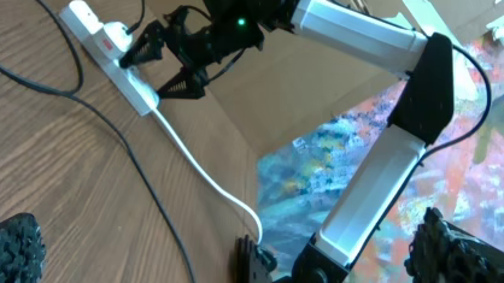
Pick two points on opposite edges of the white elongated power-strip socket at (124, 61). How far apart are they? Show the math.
Real span ≈ 20.2 cm
Opposite edges: (75, 0), (157, 102)
Apparent span = √((157 - 75)² + (102 - 0)²) = 131 px
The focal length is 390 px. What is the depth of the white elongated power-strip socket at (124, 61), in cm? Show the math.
Distance = focal length × real span / apparent span = 390 × 20.2 / 131 = 60.1 cm
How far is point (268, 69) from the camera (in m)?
1.012
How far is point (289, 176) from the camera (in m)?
1.142
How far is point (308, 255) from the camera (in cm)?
51.8
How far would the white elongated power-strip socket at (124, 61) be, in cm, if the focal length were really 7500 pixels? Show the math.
Distance = focal length × real span / apparent span = 7500 × 20.2 / 131 = 1156.5 cm
